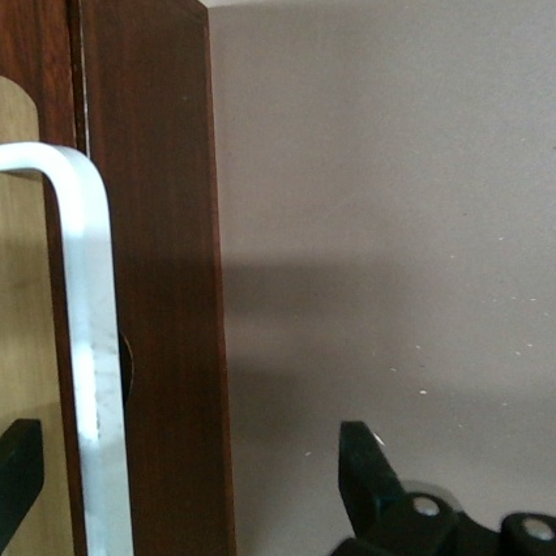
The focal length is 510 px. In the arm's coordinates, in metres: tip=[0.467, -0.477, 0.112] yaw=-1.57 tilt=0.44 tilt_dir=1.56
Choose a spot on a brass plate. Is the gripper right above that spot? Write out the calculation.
Brass plate: pixel (8, 328)
Where the gripper would land: (299, 352)
Gap right in the image ≈ -0.042 m
Gap up in the image ≈ 0.043 m
Image right, in the arm's axes = (cos(yaw), sin(yaw)) = (cos(-1.57), sin(-1.57)) = (0.001, -1.000)
Image up, in the arm's axes = (-sin(yaw), cos(yaw)) = (1.000, 0.001)
Move = gap right · image right + gap up · image up = -0.042 · (0.001, -1.000) + 0.043 · (1.000, 0.001) = (0.043, 0.042) m
New position = tip + move = (0.467, -0.477) + (0.043, 0.042) = (0.510, -0.435) m
Distance to move = √(0.043² + 0.042²) = 0.060 m
Lined up (within 0.02 m)? 0.060 ≥ 0.02, so no
